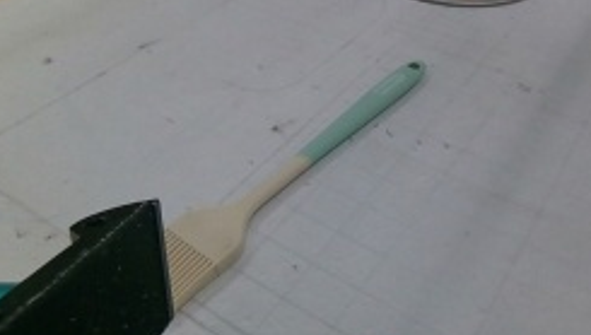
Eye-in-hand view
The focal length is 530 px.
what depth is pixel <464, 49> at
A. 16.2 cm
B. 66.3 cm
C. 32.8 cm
C
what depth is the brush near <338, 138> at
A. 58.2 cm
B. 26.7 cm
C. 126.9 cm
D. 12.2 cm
B
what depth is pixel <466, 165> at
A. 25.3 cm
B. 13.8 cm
A
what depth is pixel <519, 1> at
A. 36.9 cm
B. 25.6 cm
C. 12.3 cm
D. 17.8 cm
A
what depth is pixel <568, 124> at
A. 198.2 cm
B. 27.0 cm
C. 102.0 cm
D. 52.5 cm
B
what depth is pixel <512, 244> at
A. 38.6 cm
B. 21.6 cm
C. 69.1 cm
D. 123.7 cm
B
